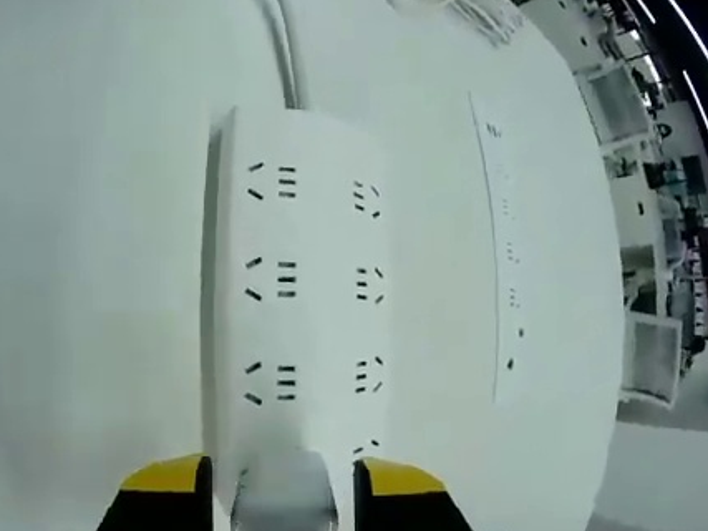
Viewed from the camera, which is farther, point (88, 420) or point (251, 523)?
point (88, 420)

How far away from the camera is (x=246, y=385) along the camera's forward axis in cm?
13.9

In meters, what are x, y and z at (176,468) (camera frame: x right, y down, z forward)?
(-0.049, 0.058, 0.078)

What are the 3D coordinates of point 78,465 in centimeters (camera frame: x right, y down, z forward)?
(-12.9, 9.5, 10.9)

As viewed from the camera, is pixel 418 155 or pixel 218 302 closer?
pixel 218 302

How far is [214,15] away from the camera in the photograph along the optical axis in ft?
0.598

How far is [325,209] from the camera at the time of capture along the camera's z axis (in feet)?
0.560

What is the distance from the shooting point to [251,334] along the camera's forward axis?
0.473 ft

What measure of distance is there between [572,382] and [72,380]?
564 mm

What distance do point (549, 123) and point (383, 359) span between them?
514 millimetres

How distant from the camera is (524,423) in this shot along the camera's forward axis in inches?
12.96

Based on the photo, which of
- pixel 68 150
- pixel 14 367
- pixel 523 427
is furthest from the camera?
pixel 523 427

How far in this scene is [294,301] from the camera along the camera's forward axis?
154mm

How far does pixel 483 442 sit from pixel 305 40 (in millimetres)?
363

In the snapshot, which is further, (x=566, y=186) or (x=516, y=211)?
(x=566, y=186)

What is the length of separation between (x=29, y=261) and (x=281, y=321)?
0.127 m

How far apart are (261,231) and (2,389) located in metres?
0.151

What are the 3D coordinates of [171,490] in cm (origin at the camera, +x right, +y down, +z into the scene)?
(-4.6, 5.8, 6.8)

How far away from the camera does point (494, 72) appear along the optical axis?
38.7 cm

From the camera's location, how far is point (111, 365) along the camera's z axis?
0.424 feet

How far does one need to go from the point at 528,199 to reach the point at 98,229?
40.4cm

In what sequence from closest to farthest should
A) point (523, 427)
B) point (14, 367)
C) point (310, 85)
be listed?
point (14, 367)
point (310, 85)
point (523, 427)

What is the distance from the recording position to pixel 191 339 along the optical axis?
6.06 inches
